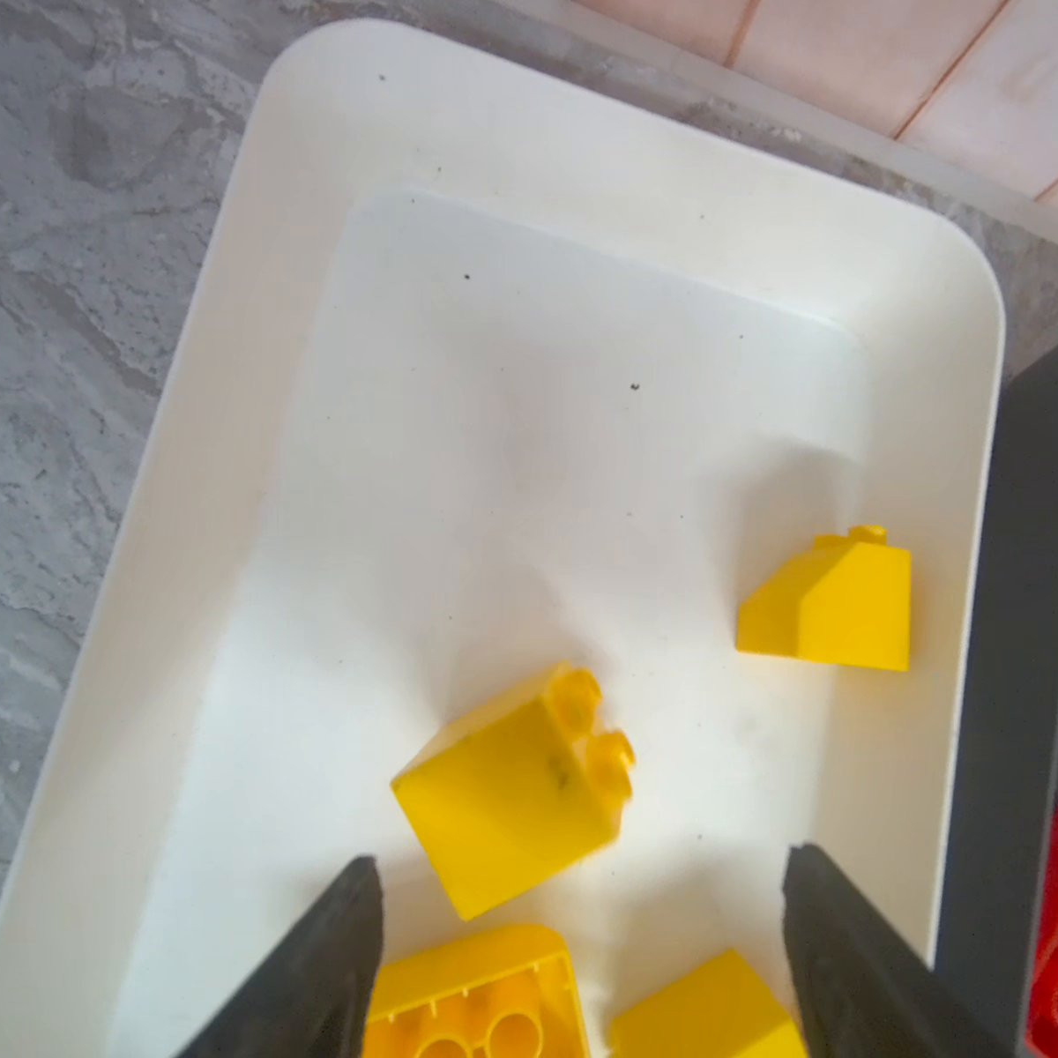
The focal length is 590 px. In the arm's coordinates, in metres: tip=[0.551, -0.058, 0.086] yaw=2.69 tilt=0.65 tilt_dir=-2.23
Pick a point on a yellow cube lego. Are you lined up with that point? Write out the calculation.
Yellow cube lego: at (515, 787)
Going straight down, the gripper lands at: (552, 826)
Offset right in the picture ≈ -0.008 m
Offset up in the picture ≈ 0.007 m
Picture right, in the arm's axes = (cos(yaw), sin(yaw)) = (cos(2.69), sin(2.69)) = (-0.900, 0.436)
Picture up, in the arm's axes = (-sin(yaw), cos(yaw)) = (-0.436, -0.900)
Move = offset right · picture right + offset up · picture up = -0.008 · (-0.900, 0.436) + 0.007 · (-0.436, -0.900) = (0.004, -0.010) m
New position = tip + move = (0.551, -0.058) + (0.004, -0.010) = (0.555, -0.068) m
Length of the move = √(0.004² + (-0.010)²) = 0.011 m
Lined up (within 0.02 m)? 0.011 < 0.02, so yes
